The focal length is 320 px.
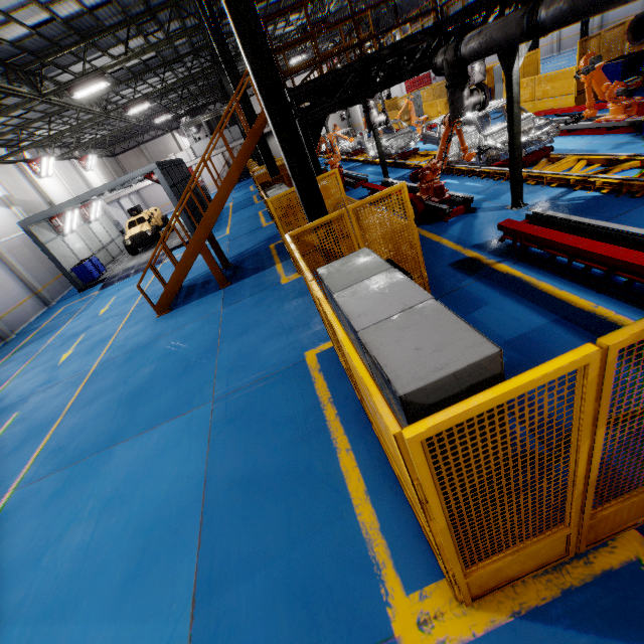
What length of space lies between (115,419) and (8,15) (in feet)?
42.0

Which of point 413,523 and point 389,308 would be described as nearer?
point 389,308

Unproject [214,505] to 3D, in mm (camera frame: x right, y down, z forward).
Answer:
(-1388, 2379, 4172)

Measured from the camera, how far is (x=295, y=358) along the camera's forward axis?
242 inches

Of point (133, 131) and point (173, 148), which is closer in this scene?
point (133, 131)

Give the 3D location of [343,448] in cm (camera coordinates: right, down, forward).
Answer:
(28, 164, 418)

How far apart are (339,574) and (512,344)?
3594 mm

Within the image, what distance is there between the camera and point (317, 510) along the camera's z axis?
12.0ft

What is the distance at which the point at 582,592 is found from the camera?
243 cm

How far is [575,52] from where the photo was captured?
88.3 feet

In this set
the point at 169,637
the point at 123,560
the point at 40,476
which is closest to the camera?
the point at 169,637

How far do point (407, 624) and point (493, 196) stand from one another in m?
9.60

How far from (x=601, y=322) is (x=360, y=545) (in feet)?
13.7

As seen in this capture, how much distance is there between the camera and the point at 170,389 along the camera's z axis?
22.5 ft

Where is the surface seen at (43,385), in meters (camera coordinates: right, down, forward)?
(-8.28, 1.90, 9.58)

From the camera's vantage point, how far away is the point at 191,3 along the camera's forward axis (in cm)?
1388

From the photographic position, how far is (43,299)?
1894cm

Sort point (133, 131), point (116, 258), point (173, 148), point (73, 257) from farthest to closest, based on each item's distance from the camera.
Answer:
point (173, 148), point (133, 131), point (116, 258), point (73, 257)

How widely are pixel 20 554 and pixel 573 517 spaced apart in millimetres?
6882

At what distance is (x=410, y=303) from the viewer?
7.71 ft

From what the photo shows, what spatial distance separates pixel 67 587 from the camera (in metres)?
3.99

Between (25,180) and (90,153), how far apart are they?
13.4 m

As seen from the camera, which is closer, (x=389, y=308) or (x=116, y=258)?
(x=389, y=308)
